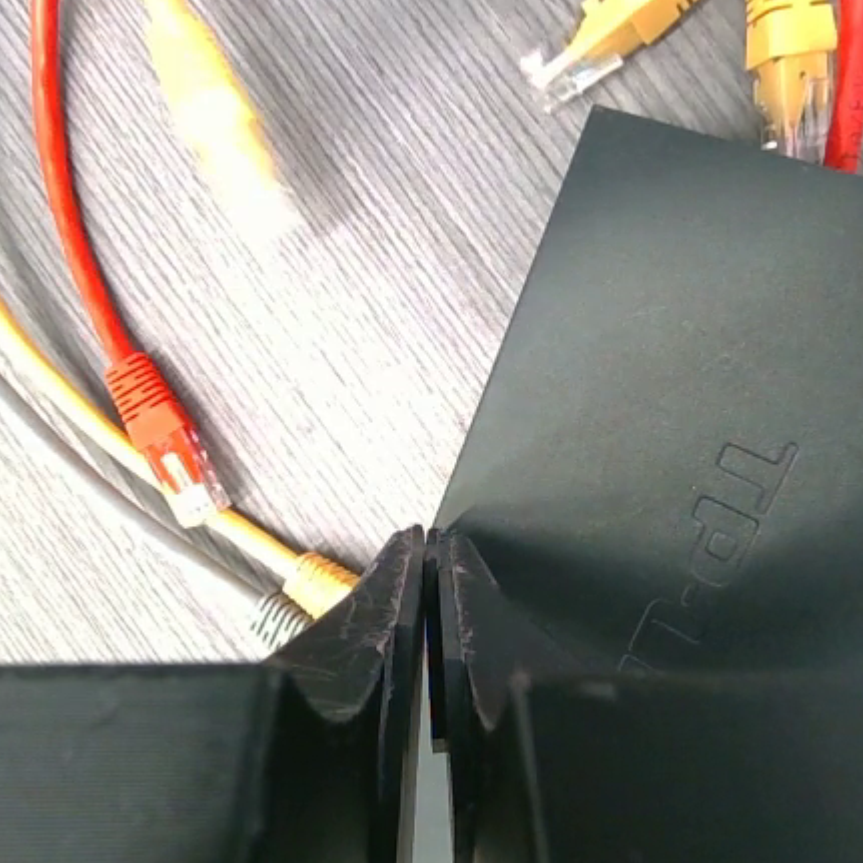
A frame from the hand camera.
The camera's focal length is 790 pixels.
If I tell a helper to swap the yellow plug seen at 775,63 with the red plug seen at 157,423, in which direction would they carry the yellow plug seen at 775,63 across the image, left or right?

left

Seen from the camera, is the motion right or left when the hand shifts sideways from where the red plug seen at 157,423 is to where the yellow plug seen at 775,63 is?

right

